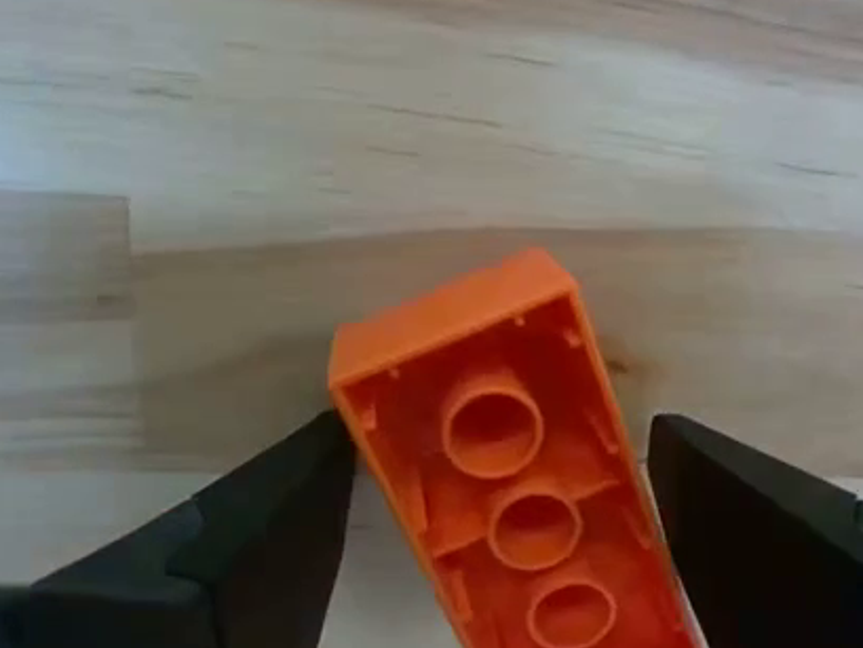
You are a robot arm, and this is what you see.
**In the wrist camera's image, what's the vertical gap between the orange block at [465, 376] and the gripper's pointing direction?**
Up by 2.1 cm

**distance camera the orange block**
Roughly 8.3 cm

